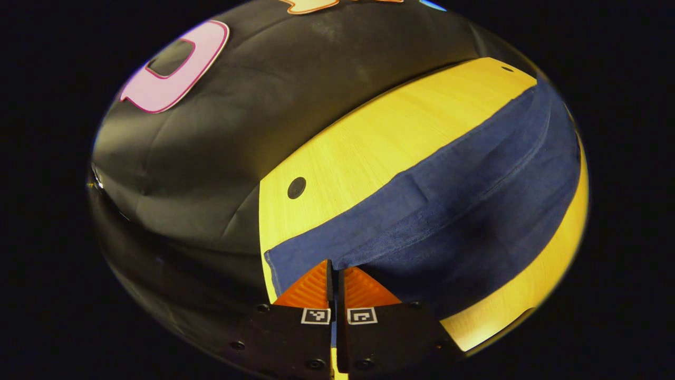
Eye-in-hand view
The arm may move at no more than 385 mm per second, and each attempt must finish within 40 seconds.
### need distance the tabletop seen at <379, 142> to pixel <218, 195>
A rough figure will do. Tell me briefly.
Looks like 20 inches.

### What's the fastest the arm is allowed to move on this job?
The arm may move at up to 385 mm per second.

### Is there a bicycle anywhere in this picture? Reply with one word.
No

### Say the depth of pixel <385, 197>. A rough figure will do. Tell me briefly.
Around 9 inches.

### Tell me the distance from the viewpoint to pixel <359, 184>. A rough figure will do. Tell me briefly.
Somewhere near 11 inches.

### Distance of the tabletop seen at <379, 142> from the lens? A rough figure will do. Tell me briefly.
About 11 inches.

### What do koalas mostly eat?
Eucalyptus leaves

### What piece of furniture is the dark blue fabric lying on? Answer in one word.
Table

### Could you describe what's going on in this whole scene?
A gripper with two orange fingertips points toward a yellow wooden table with dark blue fabric spread over it. Behind the table is dark material with a pink letter-like shape and parts of other colourful shapes. The view is rounded, with black around the edges.

